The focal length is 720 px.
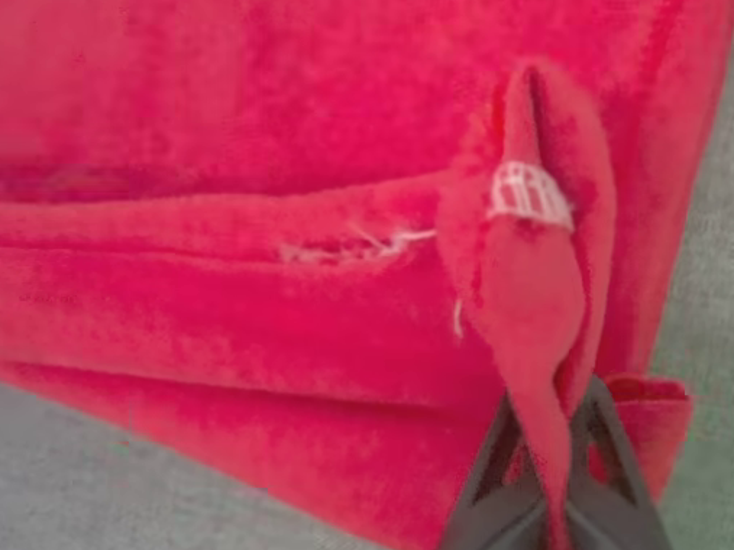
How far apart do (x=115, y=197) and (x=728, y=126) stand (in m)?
0.14

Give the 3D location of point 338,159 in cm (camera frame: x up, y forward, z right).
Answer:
(2.4, 15.7, -0.6)

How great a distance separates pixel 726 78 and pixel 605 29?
0.03 metres

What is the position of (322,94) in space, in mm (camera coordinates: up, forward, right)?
(39, 162, -9)

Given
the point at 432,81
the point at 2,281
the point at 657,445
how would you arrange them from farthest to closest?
1. the point at 2,281
2. the point at 432,81
3. the point at 657,445

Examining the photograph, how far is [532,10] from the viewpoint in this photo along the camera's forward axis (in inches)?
5.62

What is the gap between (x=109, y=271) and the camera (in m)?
0.17

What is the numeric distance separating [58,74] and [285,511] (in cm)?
12.1

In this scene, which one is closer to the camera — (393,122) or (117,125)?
(393,122)

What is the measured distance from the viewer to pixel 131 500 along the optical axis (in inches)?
7.13

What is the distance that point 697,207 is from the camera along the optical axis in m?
0.13

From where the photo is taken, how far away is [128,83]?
0.612ft

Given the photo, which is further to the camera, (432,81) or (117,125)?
(117,125)

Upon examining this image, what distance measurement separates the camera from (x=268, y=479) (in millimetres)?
160

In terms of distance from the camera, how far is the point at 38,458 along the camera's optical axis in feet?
0.64

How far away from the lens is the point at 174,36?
0.18 metres

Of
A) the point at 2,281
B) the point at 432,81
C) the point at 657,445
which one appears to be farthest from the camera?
the point at 2,281

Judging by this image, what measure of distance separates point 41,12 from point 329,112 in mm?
91

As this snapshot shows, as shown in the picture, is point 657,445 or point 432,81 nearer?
point 657,445

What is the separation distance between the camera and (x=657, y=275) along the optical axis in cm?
12.9

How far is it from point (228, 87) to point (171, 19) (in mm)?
25

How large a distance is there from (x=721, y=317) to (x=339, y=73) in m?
0.10

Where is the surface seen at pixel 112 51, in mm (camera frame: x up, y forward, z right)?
(54, 190, -60)
